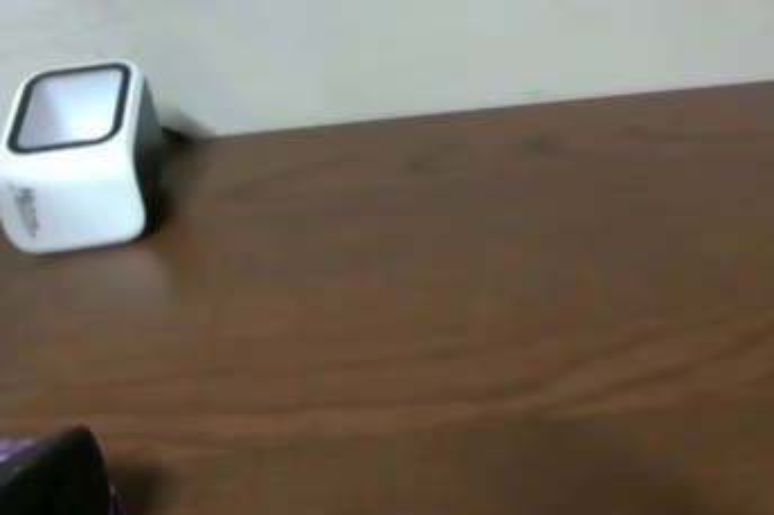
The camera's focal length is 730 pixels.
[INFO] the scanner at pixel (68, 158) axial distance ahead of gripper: 34cm
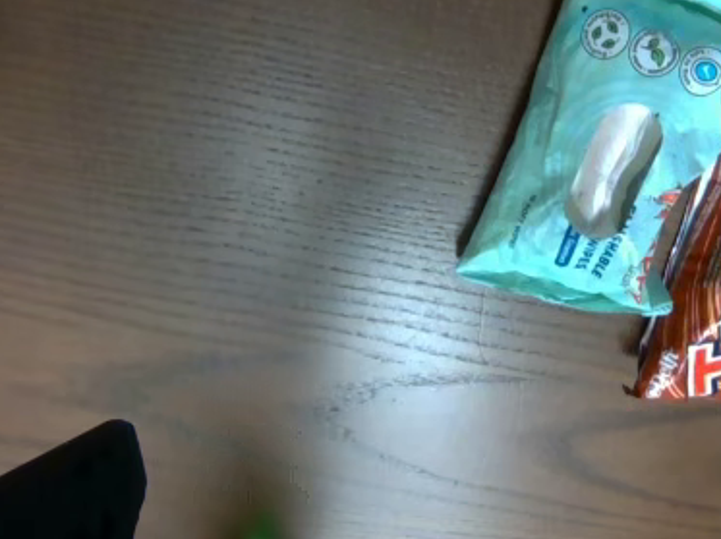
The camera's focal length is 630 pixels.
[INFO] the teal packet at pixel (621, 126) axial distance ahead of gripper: 11cm
